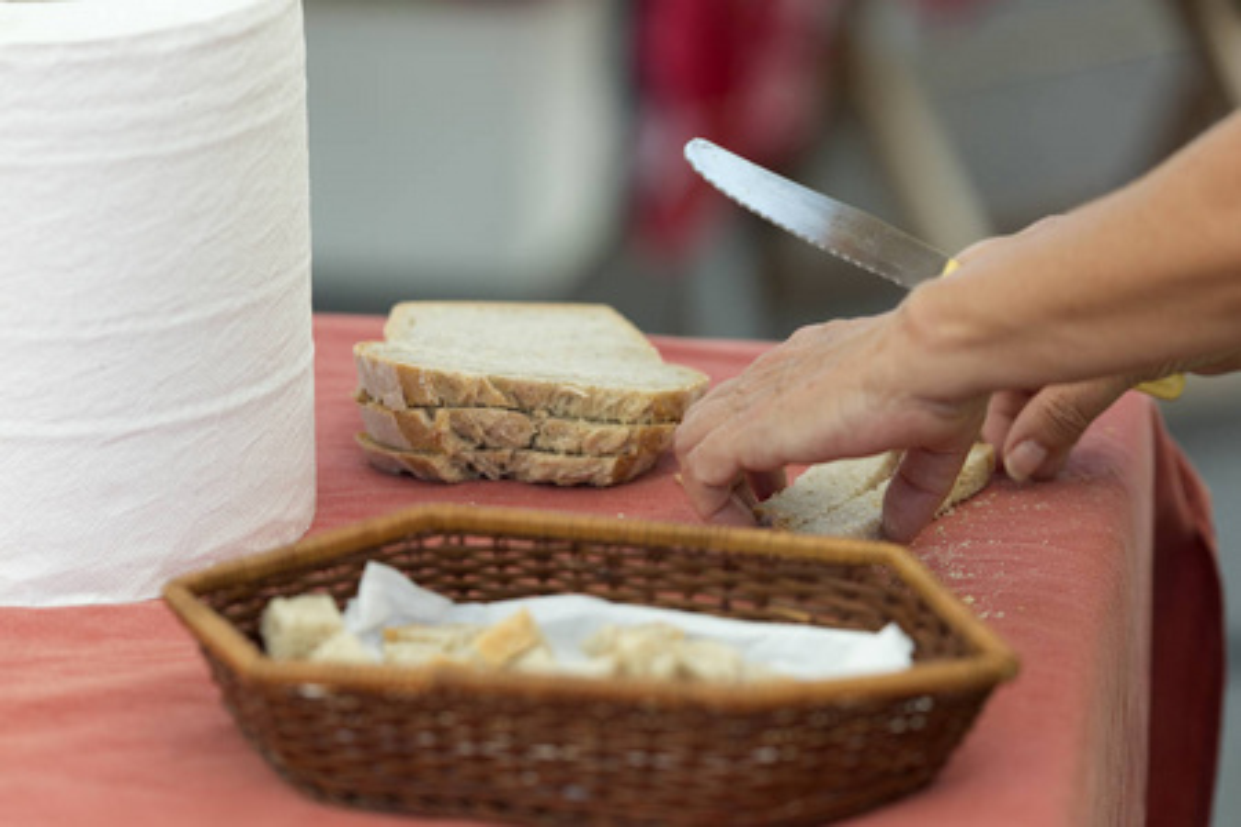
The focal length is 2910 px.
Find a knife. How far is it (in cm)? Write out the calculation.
Position in the image: (839, 227)
Edge pixels: (685, 150), (1176, 392)
Apparent span = sqrt((1176 - 685)^2 + (392 - 150)^2) = 547 px
Physical span ≈ 19.6 cm
Depth = focal length * physical span / apparent span = 2910 * 19.6 / 547 = 104.3 cm
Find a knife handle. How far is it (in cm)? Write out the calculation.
Position in the image: (1145, 387)
Edge pixels: (944, 266), (1178, 395)
Apparent span = sqrt((1178 - 944)^2 + (395 - 266)^2) = 267 px
Physical span ≈ 10.1 cm
Depth = focal length * physical span / apparent span = 2910 * 10.1 / 267 = 110.1 cm
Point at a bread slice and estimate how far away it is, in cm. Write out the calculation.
Position in the image: (525, 362)
Edge pixels: (354, 348), (707, 379)
Apparent span = sqrt((707 - 354)^2 + (379 - 348)^2) = 354 px
Physical span ≈ 13.6 cm
Depth = focal length * physical span / apparent span = 2910 * 13.6 / 354 = 111.8 cm
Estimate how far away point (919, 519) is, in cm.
100.3
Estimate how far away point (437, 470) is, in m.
1.077
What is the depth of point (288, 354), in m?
0.999
